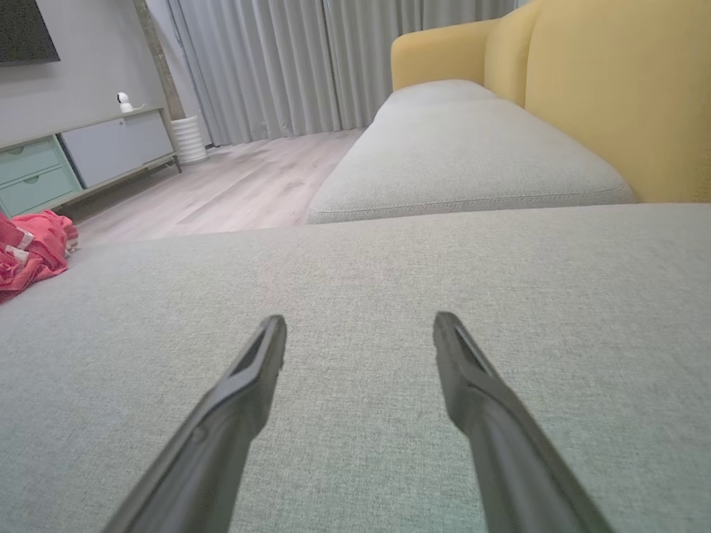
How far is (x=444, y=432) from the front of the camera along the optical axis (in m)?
0.177

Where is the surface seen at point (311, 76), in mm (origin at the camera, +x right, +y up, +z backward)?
(-411, 1761, -3518)

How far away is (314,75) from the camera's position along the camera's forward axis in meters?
3.506

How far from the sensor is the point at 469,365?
0.275 feet

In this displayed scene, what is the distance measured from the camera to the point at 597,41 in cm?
75.8

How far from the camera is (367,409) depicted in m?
0.195

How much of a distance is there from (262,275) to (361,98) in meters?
3.547

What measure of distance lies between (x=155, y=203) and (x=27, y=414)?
90.55 inches

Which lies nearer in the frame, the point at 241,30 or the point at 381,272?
the point at 381,272

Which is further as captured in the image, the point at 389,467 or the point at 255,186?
the point at 255,186

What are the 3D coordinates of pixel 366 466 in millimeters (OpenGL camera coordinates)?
(5, -97, -169)

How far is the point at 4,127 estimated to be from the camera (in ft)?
6.671

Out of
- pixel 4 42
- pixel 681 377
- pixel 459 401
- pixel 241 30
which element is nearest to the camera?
pixel 459 401

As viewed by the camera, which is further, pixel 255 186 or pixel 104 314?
pixel 255 186

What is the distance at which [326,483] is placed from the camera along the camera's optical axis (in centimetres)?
16.5

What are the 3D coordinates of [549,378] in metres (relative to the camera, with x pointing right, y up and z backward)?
(0.107, -0.062, -0.195)

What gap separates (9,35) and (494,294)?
295.2 centimetres

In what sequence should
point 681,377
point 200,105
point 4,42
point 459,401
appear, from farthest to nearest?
1. point 200,105
2. point 4,42
3. point 681,377
4. point 459,401

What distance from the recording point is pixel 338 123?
366.6cm

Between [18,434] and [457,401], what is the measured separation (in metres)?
0.290

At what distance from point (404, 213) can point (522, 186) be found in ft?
0.615

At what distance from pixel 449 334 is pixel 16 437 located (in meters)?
0.289

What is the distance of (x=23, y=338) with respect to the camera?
315 mm
